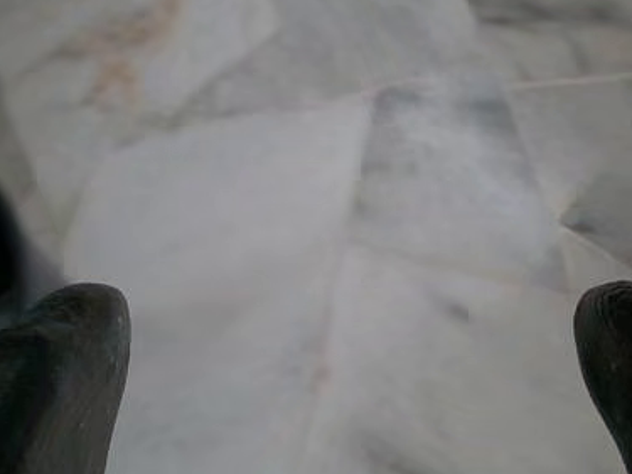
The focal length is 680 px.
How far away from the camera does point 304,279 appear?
2.379 ft

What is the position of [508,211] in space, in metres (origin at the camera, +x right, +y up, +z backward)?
(0.210, 0.028, -0.775)

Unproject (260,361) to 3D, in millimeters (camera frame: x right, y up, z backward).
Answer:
(-59, -128, -692)

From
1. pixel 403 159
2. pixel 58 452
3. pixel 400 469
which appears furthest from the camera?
pixel 403 159

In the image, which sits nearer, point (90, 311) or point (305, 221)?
point (90, 311)

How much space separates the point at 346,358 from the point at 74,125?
1.379 ft

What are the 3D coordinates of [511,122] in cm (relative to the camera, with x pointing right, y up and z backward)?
(22.5, 13.4, -82.0)

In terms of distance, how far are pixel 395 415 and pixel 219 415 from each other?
0.175 metres

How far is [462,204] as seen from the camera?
30.35 inches

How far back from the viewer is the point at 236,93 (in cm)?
80.7

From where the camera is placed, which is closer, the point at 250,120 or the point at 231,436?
the point at 231,436

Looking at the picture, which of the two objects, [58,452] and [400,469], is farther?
[400,469]

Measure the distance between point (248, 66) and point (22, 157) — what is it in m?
0.291

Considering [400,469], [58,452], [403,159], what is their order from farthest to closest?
1. [403,159]
2. [400,469]
3. [58,452]

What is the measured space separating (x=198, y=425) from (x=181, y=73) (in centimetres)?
41.6

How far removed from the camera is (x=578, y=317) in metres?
0.106

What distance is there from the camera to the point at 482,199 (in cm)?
77.7

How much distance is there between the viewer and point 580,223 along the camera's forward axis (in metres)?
0.786

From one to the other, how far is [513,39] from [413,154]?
0.207m

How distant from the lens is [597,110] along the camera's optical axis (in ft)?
2.777

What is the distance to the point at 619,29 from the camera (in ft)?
2.896

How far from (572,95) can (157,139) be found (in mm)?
498

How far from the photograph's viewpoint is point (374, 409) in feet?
2.238
